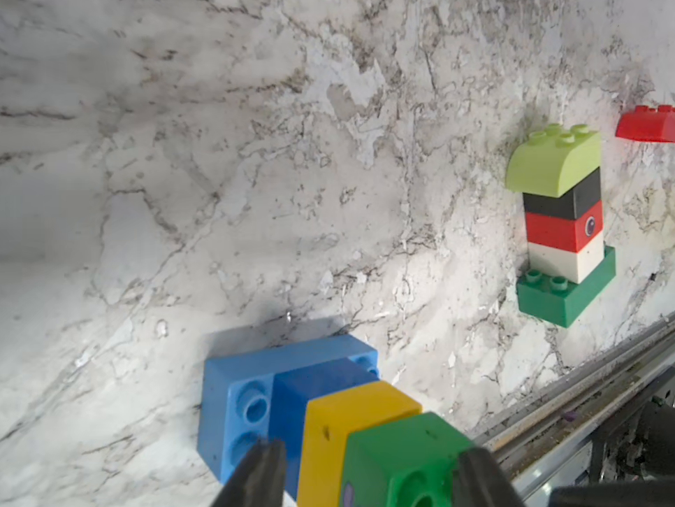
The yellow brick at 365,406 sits 139 mm from the camera.
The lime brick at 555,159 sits 247 mm from the camera.
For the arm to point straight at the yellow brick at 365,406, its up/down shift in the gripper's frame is 26 mm down.
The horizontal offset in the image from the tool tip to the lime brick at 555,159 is 101 mm to the right.
